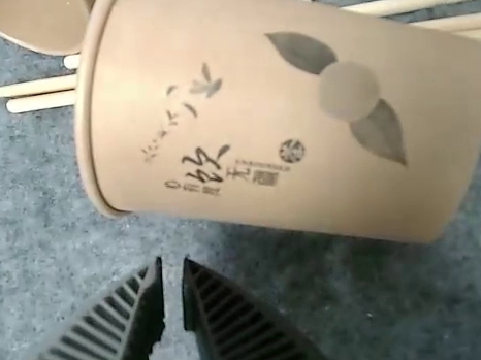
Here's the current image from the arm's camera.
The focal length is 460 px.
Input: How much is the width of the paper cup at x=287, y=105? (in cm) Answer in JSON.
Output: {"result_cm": 5.0}
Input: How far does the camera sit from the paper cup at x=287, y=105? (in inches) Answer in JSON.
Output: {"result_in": 3.6}
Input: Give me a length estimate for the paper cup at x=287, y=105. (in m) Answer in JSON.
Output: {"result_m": 0.081}
